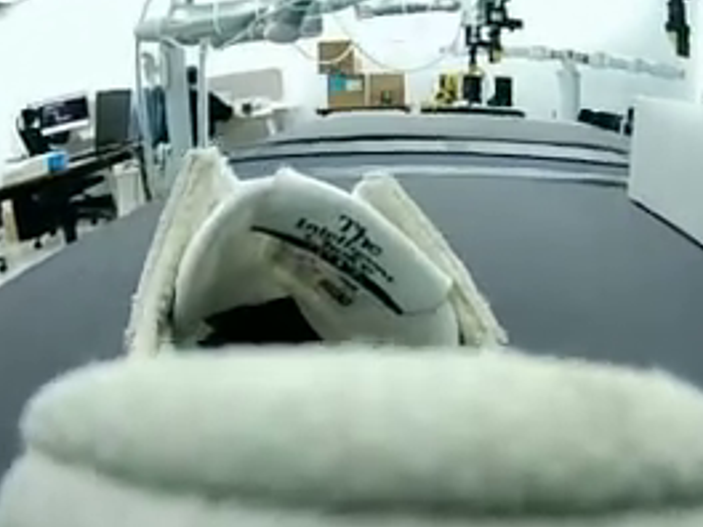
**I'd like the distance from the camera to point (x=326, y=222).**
9.2 cm

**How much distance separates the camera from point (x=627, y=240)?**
49.5 cm

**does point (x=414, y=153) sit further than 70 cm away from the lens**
Yes

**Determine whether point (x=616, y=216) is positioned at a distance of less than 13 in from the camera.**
No

